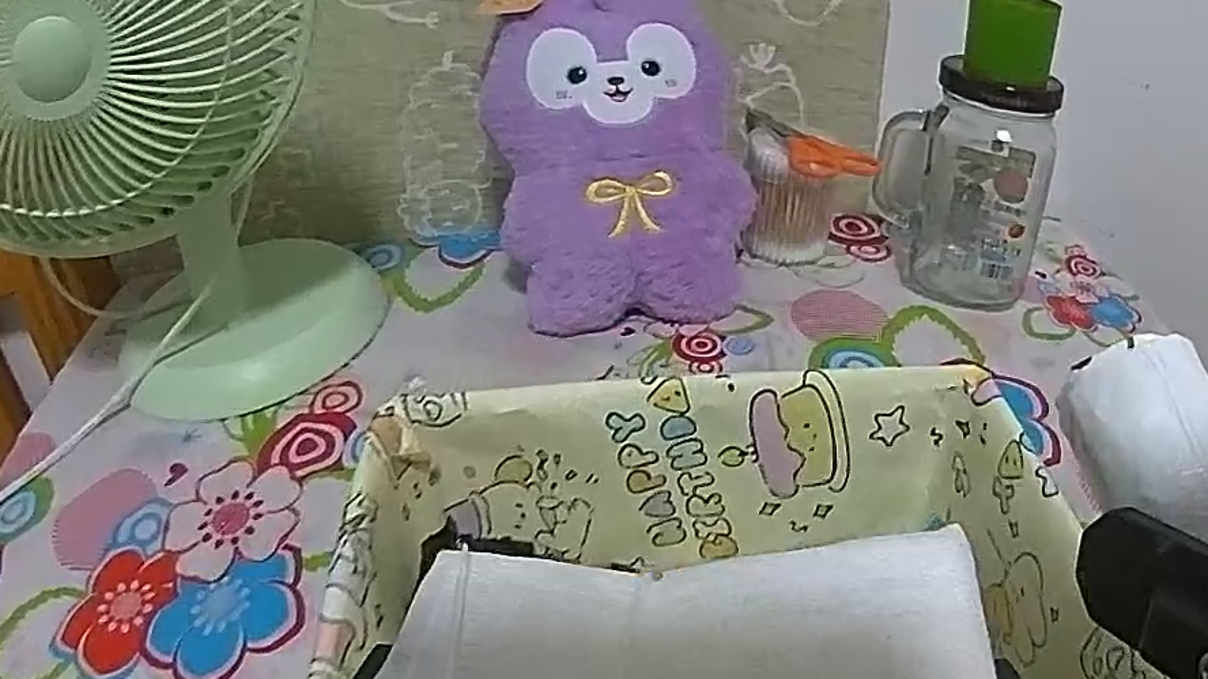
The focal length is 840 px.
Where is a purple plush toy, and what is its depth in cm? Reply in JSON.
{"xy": [604, 98], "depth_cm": 40.7}
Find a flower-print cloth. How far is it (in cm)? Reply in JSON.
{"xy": [113, 656], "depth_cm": 27.3}
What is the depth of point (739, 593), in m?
0.108
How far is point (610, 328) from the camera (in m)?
0.453
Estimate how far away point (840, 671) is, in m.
0.096
